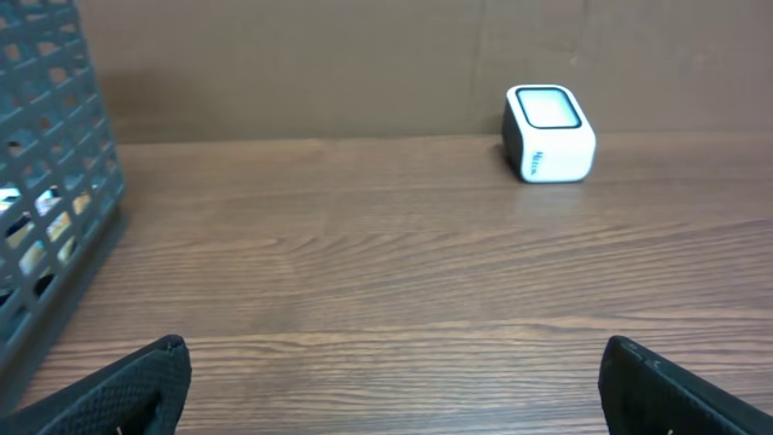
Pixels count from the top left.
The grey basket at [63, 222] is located 12.7 in from the end effector's fingertips.
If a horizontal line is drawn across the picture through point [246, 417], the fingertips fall above it.
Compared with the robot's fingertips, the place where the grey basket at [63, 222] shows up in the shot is higher.
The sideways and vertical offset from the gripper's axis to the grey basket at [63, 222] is 9.8 in left and 2.5 in down.
